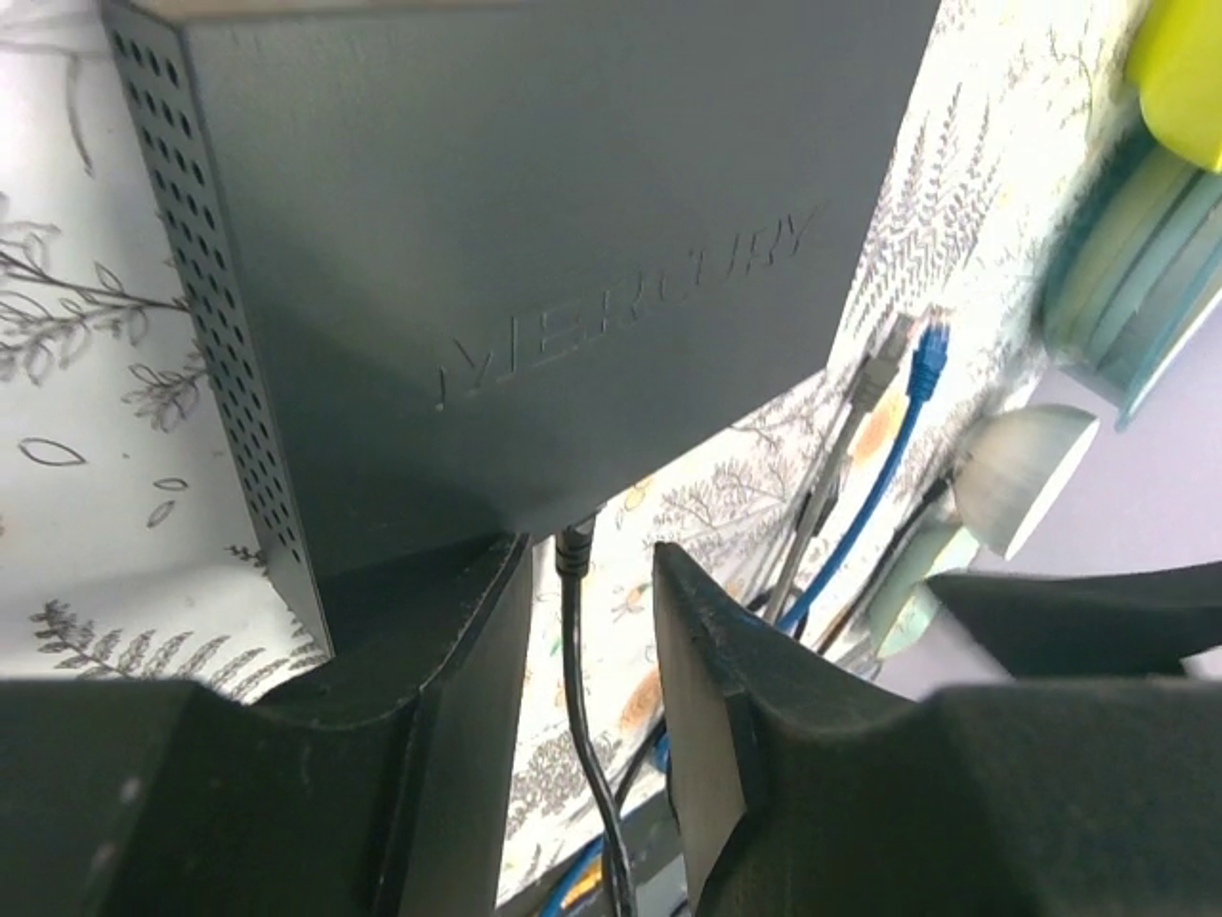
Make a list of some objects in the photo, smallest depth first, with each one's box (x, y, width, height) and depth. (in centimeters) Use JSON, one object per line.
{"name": "dark gray metal box", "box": [105, 0, 833, 642], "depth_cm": 10.6}
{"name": "blue ethernet cable", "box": [779, 323, 170, 311], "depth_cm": 34.1}

